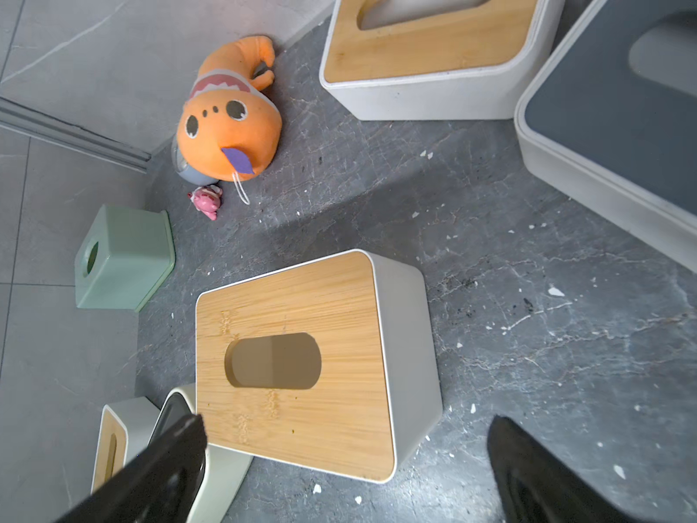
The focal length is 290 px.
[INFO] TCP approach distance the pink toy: 0.366 metres
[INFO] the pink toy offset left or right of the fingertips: left 0.220 metres
